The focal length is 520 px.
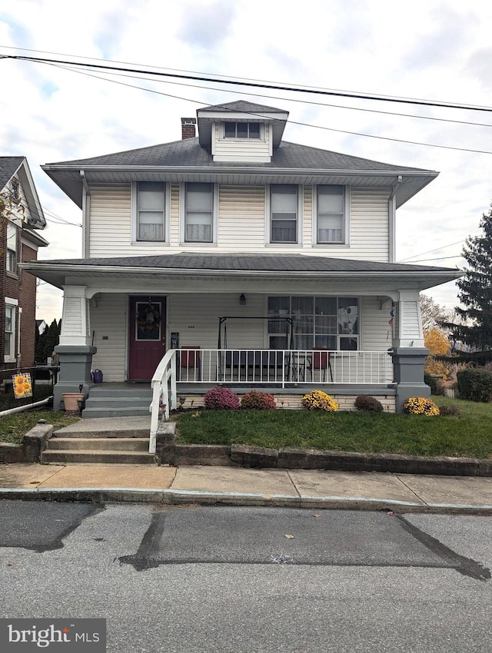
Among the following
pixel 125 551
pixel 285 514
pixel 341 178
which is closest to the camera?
pixel 125 551

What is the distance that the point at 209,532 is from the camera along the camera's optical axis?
5168 millimetres

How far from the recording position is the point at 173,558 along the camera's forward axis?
14.6ft

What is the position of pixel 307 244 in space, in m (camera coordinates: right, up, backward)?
(1.57, 2.08, -13.07)

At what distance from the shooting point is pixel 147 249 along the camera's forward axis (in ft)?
42.0

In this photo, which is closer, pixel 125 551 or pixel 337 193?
pixel 125 551

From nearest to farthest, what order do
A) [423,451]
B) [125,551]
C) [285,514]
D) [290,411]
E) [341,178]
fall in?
[125,551] < [285,514] < [423,451] < [290,411] < [341,178]

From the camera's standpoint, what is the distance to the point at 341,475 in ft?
24.5

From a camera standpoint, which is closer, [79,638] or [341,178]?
[79,638]

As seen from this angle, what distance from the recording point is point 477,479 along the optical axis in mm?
7609

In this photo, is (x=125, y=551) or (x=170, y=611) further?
(x=125, y=551)

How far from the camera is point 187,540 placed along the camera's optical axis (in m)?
4.92

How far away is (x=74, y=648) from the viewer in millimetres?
3000

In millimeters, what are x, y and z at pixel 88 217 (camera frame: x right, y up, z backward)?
(-3889, 2710, -12750)

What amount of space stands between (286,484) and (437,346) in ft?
79.6

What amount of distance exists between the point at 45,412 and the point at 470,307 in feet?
83.1

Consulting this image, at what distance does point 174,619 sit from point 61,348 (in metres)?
8.17

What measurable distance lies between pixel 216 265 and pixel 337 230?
3.92 metres

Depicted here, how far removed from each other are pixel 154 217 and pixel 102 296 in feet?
7.78

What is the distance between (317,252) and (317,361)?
2.77 meters

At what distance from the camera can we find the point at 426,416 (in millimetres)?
10414

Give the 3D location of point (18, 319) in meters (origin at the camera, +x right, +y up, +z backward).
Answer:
(-8.85, 0.28, -20.08)

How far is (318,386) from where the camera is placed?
36.6 ft
